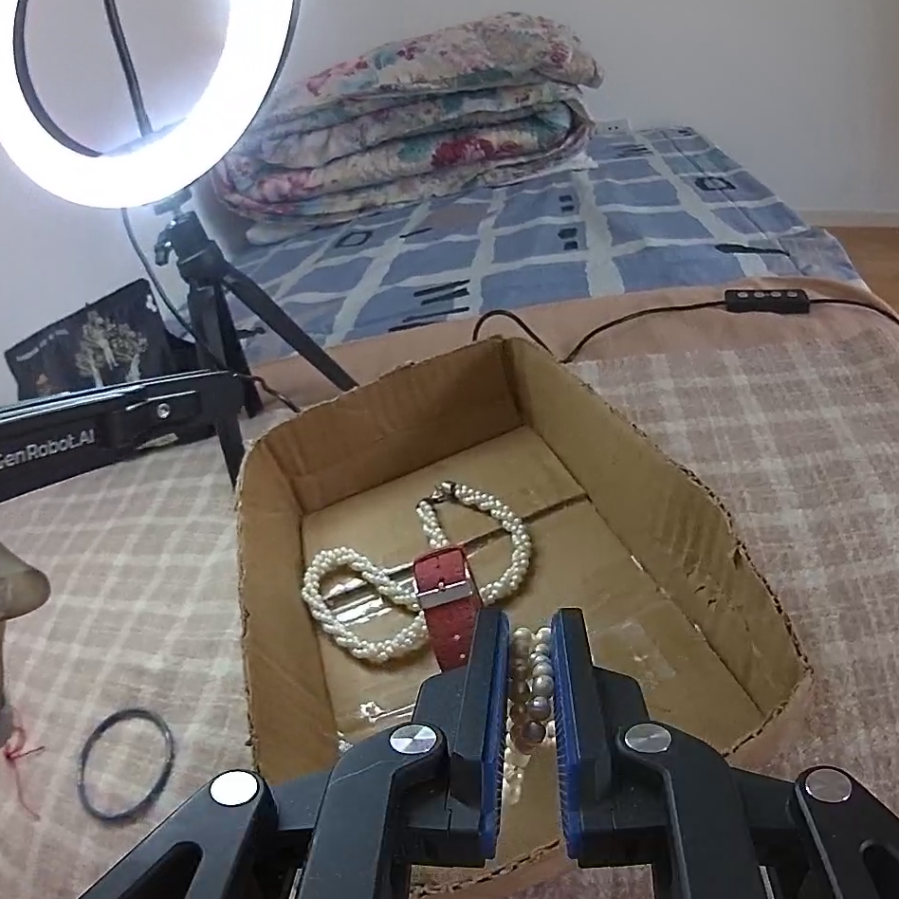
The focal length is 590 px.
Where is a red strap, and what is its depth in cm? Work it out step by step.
Position in the image: (443, 578)
Edge pixels: (424, 614), (480, 599)
Size in the image = sqrt((480 - 424)**2 + (614 - 599)**2) = 58 px
Actual size ~ 2.0 cm
Depth = focal length * actual size / size in the image = 590 * 2.0 / 58 = 20.3 cm
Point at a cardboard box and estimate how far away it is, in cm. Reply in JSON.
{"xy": [632, 540], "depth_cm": 26.3}
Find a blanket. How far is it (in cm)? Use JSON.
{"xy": [480, 103], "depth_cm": 85.6}
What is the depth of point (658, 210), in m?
0.715
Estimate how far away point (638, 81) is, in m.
1.187
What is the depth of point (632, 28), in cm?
109.3
